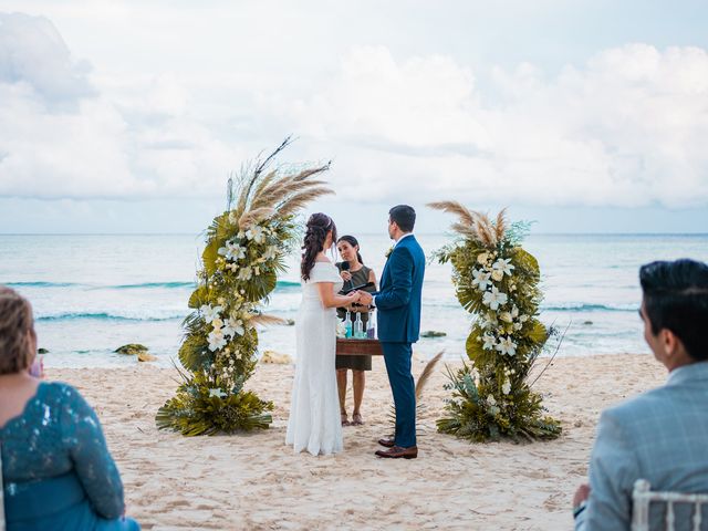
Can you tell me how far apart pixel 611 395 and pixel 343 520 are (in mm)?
6615

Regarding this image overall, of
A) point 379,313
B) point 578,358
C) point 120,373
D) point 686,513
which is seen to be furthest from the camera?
point 578,358

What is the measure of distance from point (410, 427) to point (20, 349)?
4921 millimetres

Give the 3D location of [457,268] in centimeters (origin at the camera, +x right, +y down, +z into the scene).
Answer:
(103, 3, 804)

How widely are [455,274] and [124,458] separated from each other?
3.59m

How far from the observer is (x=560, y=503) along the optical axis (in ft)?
19.2

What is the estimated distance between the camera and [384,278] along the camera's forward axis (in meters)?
7.12

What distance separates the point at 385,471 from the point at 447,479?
0.54 meters

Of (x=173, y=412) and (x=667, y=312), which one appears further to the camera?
(x=173, y=412)

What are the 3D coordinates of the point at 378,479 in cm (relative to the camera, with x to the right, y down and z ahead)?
(20, 171, 647)

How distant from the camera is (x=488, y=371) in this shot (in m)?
7.91

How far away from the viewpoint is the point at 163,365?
52.9 ft

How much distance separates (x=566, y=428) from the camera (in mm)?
8570

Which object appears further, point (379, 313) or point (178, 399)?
point (178, 399)

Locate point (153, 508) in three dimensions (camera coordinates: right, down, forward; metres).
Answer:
(-1.39, 1.68, 5.58)

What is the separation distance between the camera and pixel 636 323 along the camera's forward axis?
26812mm

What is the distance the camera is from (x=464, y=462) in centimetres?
702

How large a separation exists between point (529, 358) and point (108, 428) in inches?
170

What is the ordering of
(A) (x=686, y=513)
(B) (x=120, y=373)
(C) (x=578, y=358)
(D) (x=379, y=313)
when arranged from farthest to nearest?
(C) (x=578, y=358) → (B) (x=120, y=373) → (D) (x=379, y=313) → (A) (x=686, y=513)

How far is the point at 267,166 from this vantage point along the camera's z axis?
26.4 ft

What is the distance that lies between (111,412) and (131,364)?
7.43 metres

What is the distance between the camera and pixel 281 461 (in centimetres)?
696
